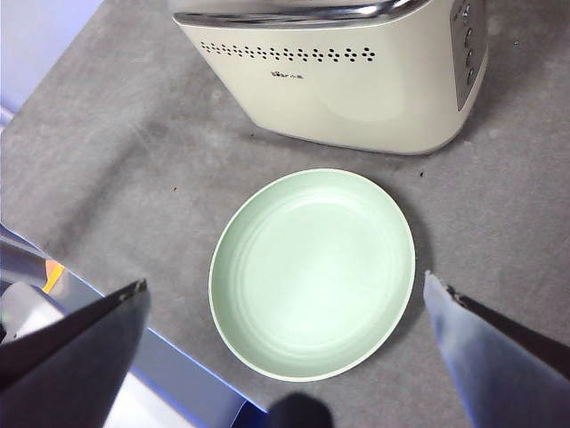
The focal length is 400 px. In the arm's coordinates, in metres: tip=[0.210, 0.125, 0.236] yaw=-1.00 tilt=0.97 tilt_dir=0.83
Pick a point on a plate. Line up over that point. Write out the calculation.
Plate: pixel (312, 272)
Where the gripper would land: (393, 390)
Error right in the image: about -0.063 m
Error up in the image: about 0.104 m
Image right, in the arm's axes = (cos(yaw), sin(yaw)) = (cos(-1.00), sin(-1.00)) = (0.540, -0.841)
Image up, in the arm's axes = (-sin(yaw), cos(yaw)) = (0.841, 0.540)
Move = error right * image right + error up * image up = -0.063 * (0.540, -0.841) + 0.104 * (0.841, 0.540) = (0.053, 0.109) m
Goal = tip + move = (0.210, 0.125) + (0.053, 0.109) = (0.263, 0.234) m
Length of the move = sqrt(0.053^2 + 0.109^2) = 0.121 m
Already lined up (within 0.02 m)? 0.121 >= 0.02, so no
